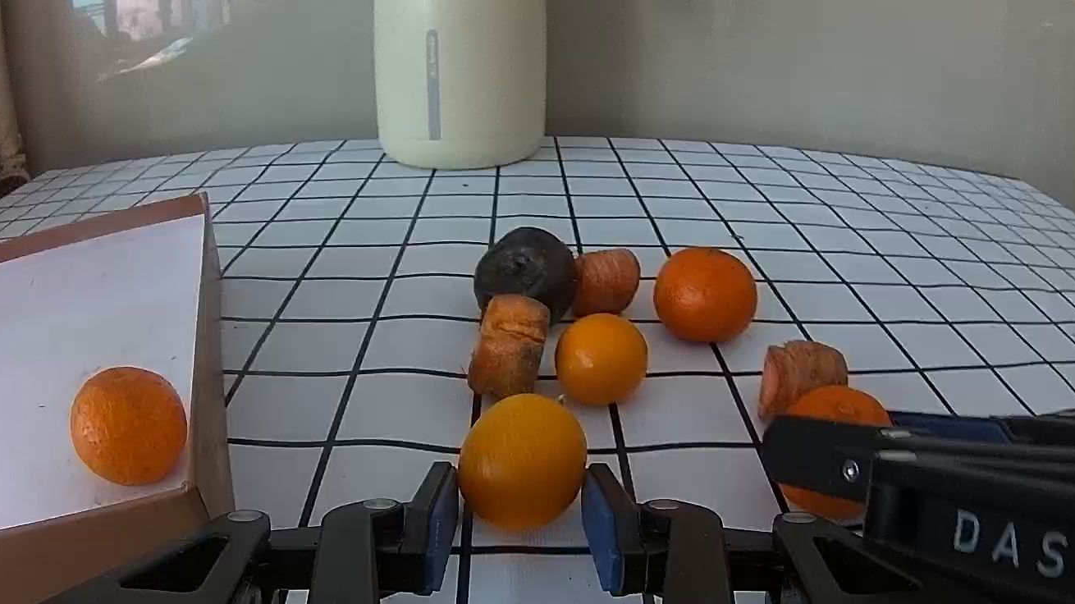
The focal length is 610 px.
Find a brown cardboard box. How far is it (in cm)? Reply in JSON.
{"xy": [112, 280], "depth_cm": 25.9}
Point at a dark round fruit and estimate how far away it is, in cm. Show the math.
Pixel: (532, 262)
Opposite edges: (477, 263), (576, 280)
Apparent size = √((576 − 477)² + (280 − 263)²) = 100 px
Actual size ≈ 4.1 cm
Depth = focal length × actual size / apparent size = 610 × 4.1 / 100 = 25.0 cm
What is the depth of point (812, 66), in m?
0.520
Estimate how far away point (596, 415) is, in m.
0.208
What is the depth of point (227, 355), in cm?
23.6
